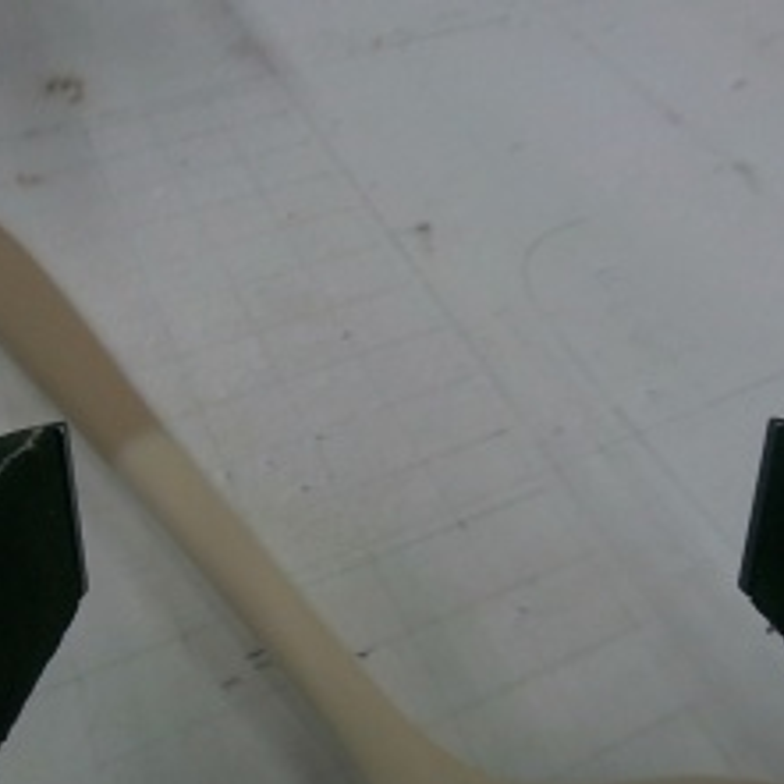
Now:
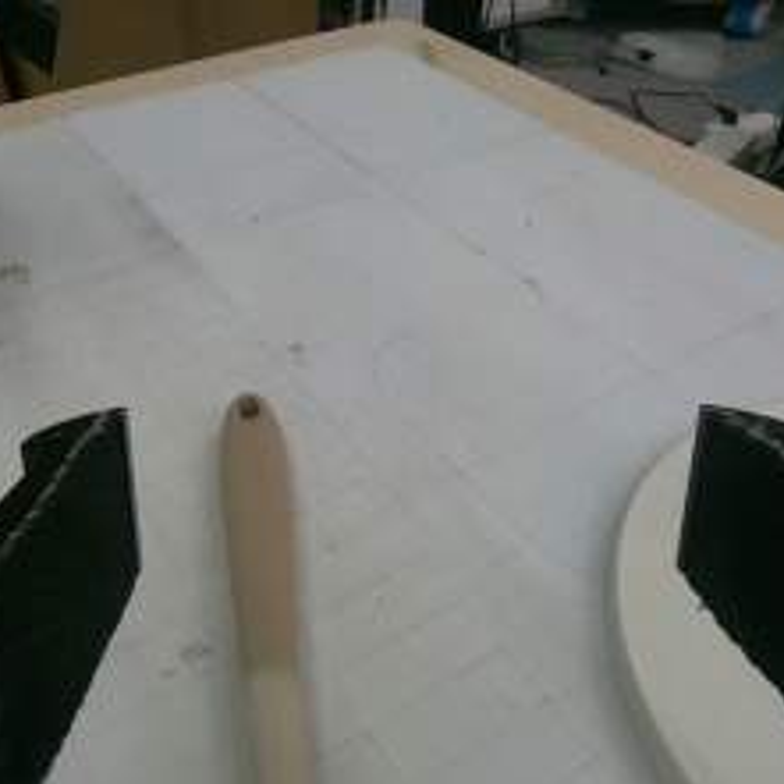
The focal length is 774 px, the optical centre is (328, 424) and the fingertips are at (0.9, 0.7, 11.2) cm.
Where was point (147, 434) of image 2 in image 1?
[217, 331]
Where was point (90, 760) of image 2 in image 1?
out of view
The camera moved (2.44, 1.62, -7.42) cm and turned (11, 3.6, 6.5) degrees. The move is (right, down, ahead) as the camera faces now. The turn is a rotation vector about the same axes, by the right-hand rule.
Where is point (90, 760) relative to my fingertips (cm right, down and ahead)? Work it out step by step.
Same point in image 1: out of view, so can't triangulate
Estimated depth ≈ 21.0 cm
Right of the camera = (x − centre x) × depth / focal length = (90 − 328) × 21.0 / 774 = -6.5 cm
Down from the camera = (y − centre y) × depth / focal length = (760 − 424) × 21.0 / 774 = 9.1 cm
Offset = (right, down, depth) − fingertips = (-6.5, 9.1, 21.0) − (0.9, 0.7, 11.2) = (-7.4, 8.4, 9.8) cm
Would the fingertips close on that exact spot? no
